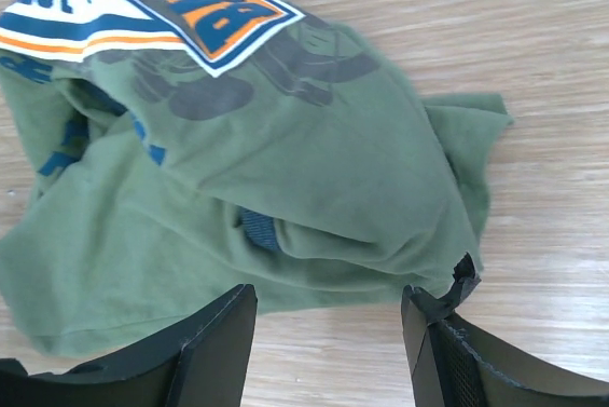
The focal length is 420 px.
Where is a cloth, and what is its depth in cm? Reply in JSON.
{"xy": [221, 139], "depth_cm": 17.1}
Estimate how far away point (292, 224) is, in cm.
19.0
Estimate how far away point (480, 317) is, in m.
0.223
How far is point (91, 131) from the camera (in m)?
0.233
